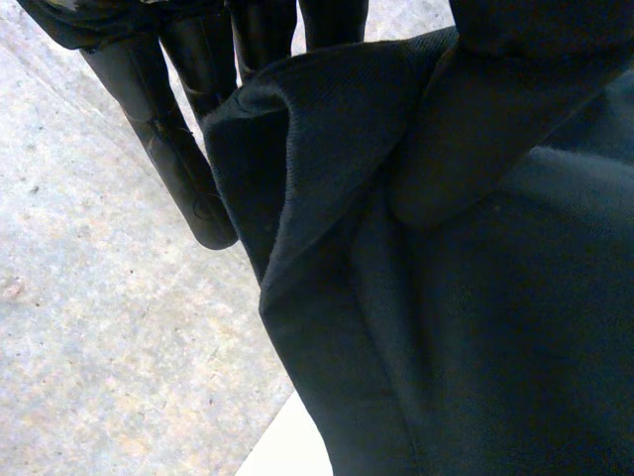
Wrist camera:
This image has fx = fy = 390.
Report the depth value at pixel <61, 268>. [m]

0.542

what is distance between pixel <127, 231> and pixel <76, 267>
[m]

0.083

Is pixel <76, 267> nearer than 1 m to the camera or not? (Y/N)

Y

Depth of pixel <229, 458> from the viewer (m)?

0.588

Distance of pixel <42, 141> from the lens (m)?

0.555

